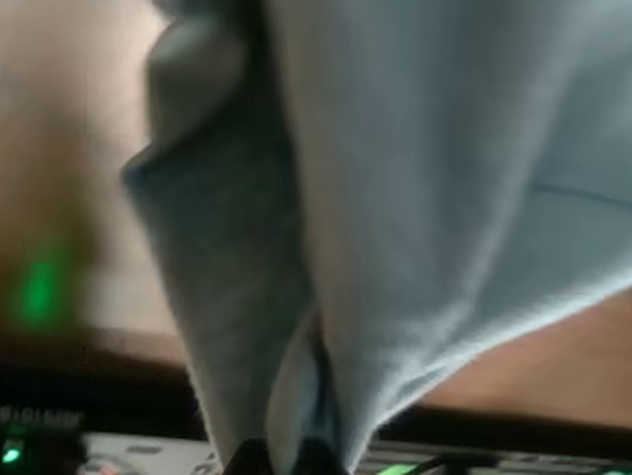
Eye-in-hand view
range to the spot at pixel x=570, y=156: 7.8 inches
nearer the camera, the spot at pixel x=437, y=419 or the spot at pixel x=13, y=286: the spot at pixel x=13, y=286
the spot at pixel x=305, y=23 range from camera: 5.5 inches
the spot at pixel x=463, y=401 camera range: 14.1 inches
